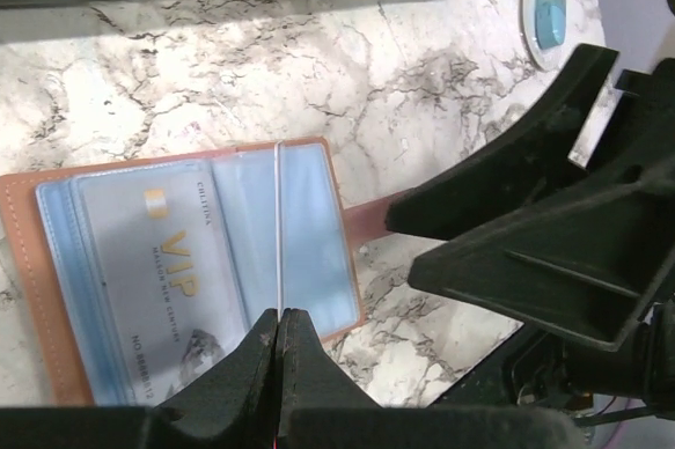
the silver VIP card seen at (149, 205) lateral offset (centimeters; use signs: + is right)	-5.3
